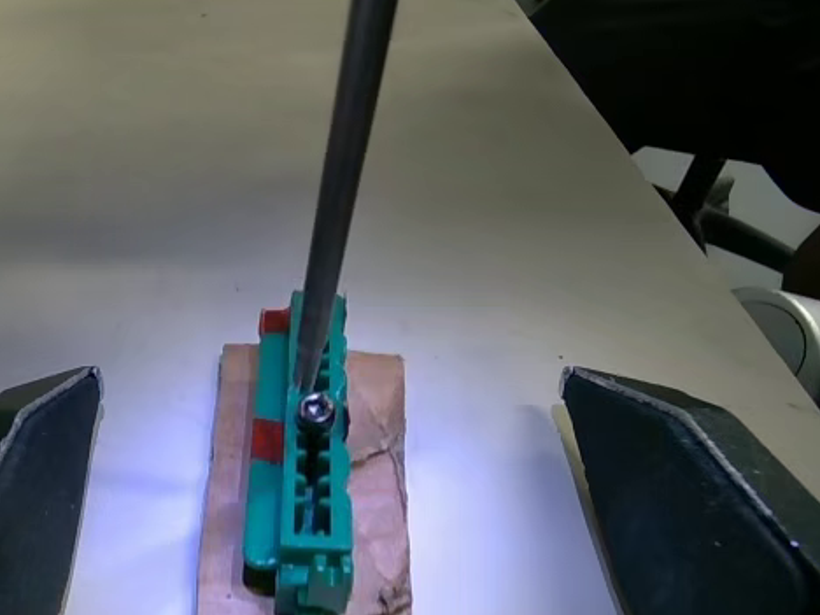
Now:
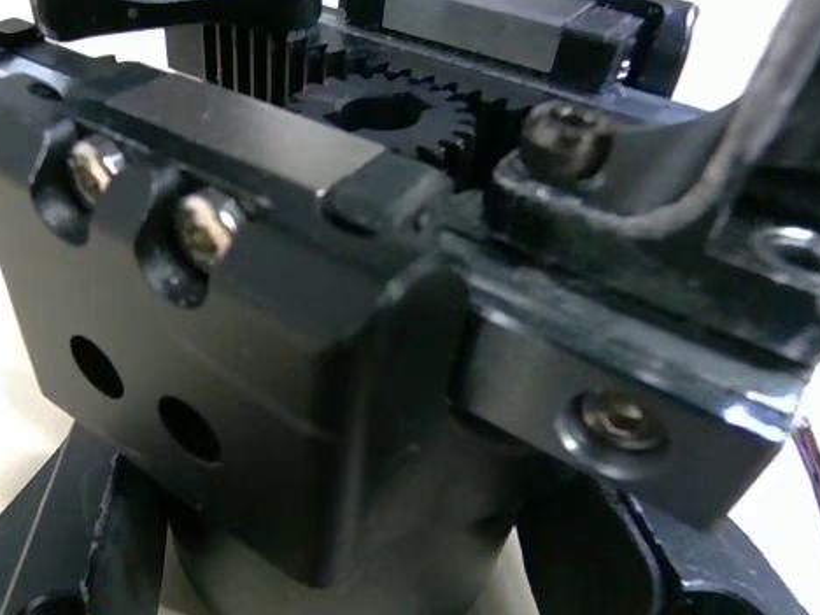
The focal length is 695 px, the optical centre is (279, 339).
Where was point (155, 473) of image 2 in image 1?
on the gripper
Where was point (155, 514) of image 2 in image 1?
on the gripper
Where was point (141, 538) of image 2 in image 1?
on the gripper
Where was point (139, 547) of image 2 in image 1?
on the gripper
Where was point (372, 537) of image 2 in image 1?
on the gripper
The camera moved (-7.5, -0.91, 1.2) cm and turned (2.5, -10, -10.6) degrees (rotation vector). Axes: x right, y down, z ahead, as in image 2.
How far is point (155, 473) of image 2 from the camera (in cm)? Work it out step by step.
Same point in image 1: it moves with the camera, so can't triangulate
Estimated depth ~ 6.2 cm
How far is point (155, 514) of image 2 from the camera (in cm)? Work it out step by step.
Same point in image 1: it moves with the camera, so can't triangulate
Estimated depth ~ 7.5 cm
